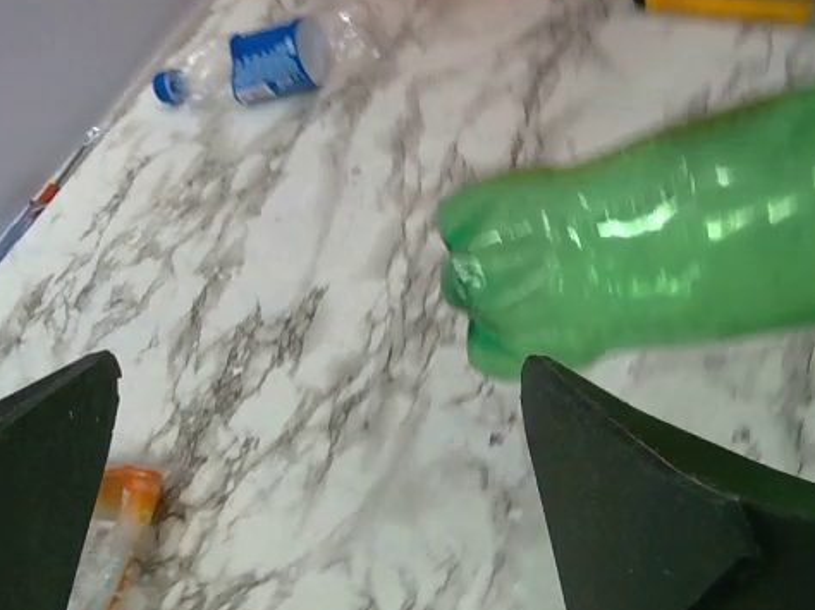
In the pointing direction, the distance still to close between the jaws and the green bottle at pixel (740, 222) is 1.4 inches.
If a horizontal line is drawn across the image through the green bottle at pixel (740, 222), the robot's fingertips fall below it.
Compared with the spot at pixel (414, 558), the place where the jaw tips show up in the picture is higher.
